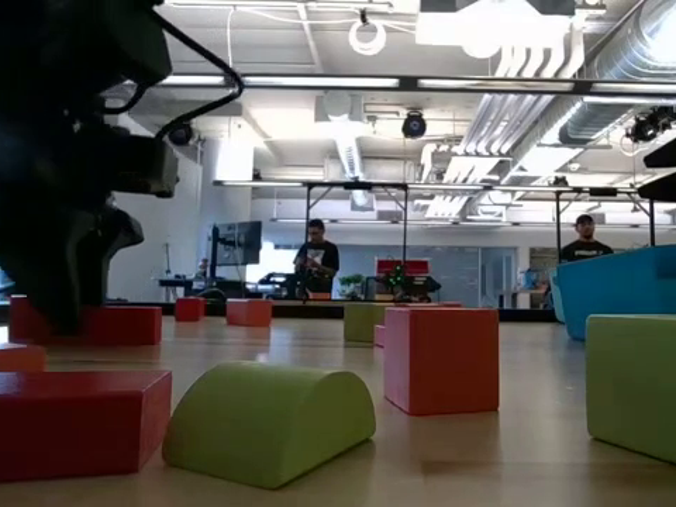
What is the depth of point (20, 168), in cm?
23.2
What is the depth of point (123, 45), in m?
0.29
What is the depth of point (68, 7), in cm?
28.4
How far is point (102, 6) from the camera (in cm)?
27.7
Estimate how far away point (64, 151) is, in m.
0.30
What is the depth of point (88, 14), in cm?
27.9
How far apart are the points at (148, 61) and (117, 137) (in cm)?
5.5
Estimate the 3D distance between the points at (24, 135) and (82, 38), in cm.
7.3
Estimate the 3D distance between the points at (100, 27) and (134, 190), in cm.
11.2
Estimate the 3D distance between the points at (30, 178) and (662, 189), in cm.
49.8
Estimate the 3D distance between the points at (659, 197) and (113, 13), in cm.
47.2
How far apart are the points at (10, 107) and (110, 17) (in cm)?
9.1
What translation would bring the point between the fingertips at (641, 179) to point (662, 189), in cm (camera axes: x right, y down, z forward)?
2.8, 0.8, 1.3
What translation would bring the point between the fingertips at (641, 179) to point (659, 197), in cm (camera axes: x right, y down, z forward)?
2.5, 1.6, 1.2
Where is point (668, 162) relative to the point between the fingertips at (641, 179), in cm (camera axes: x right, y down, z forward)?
0.4, -0.9, -3.4
